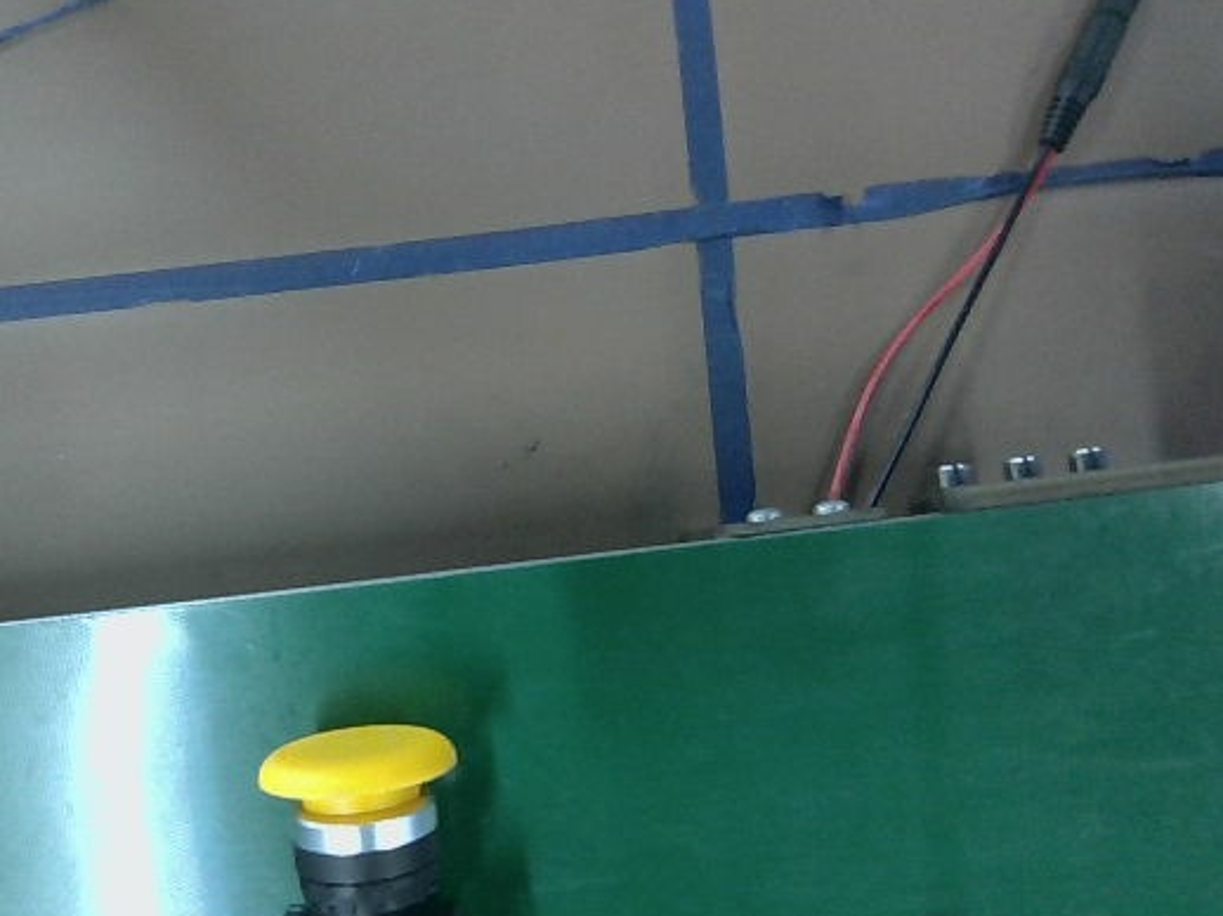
Tip to tip, the yellow button located at [374, 768] measures about 4.1cm.
The distance from the camera to the yellow button located at [374, 768] is 22.3cm.
